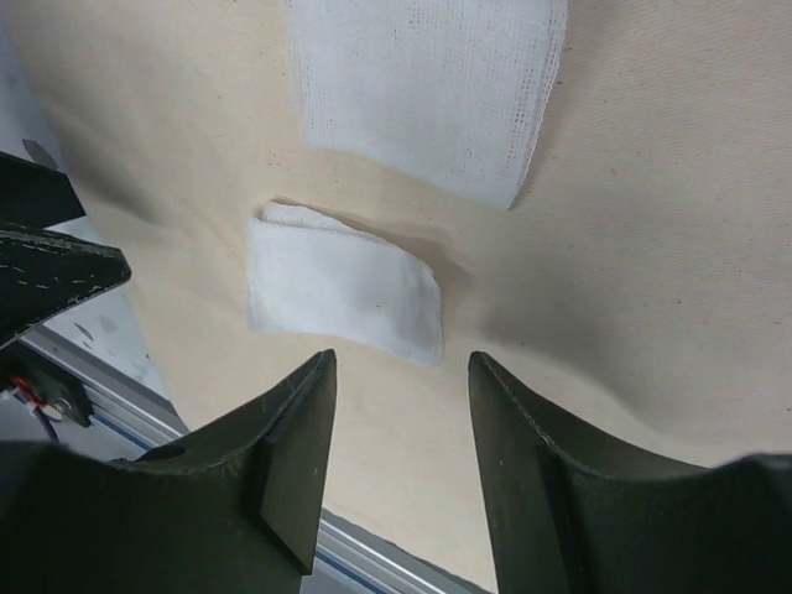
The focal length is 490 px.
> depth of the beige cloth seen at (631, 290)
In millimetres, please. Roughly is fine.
About 127 millimetres.
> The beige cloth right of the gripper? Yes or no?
Yes
